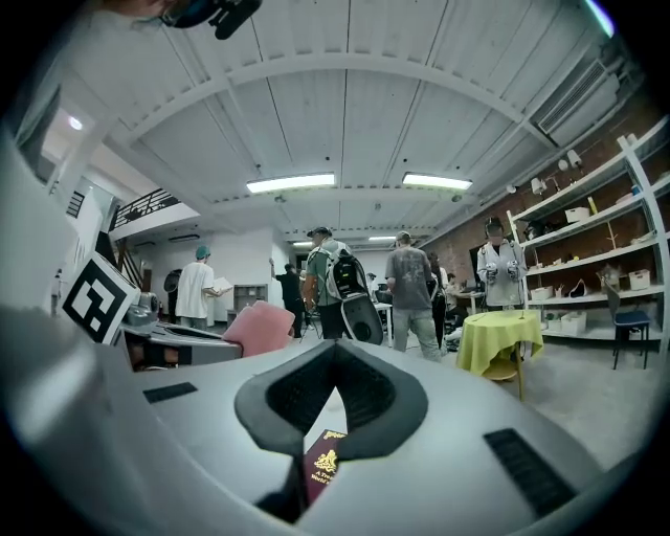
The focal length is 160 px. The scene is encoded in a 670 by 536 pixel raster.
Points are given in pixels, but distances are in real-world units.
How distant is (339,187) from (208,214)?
9.524 ft

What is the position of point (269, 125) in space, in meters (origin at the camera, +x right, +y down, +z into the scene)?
(-0.790, -1.594, 1.417)

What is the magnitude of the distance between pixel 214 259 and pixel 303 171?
11.544 ft

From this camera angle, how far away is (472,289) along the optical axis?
9.112 ft

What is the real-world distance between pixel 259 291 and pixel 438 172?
4.52 m

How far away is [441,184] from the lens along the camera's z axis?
1.99m

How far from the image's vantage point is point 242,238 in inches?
155.71

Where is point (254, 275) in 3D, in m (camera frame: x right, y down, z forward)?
(-2.129, 0.347, 3.808)

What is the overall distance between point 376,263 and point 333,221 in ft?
6.40

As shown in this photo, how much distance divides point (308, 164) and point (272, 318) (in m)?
2.50

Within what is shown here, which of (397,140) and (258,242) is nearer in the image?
(397,140)

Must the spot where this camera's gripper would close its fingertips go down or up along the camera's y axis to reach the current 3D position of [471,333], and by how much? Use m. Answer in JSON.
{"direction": "down", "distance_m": 0.474}

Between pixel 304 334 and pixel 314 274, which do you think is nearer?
pixel 314 274

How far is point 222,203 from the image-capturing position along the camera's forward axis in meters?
2.71

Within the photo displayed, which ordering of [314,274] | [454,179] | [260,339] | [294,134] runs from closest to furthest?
[260,339] → [314,274] → [294,134] → [454,179]

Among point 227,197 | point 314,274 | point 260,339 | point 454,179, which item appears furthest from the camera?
point 227,197

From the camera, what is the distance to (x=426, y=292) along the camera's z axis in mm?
1448

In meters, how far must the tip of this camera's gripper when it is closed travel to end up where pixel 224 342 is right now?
0.13

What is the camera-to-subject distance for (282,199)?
7.597 ft

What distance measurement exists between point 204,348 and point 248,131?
232.7 centimetres

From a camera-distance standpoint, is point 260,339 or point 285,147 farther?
point 285,147

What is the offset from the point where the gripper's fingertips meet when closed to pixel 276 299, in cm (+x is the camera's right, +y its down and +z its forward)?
(-158.8, 93.4, 384.9)

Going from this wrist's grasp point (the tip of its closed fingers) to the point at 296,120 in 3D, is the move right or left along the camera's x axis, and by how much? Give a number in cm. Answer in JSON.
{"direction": "left", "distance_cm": 45.8}

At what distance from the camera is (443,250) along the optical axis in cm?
418.7

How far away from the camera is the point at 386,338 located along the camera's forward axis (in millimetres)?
2964

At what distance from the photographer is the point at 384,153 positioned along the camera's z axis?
195.7cm

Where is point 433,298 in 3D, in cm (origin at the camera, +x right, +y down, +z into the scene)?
(127.5, 48.5, 189.2)
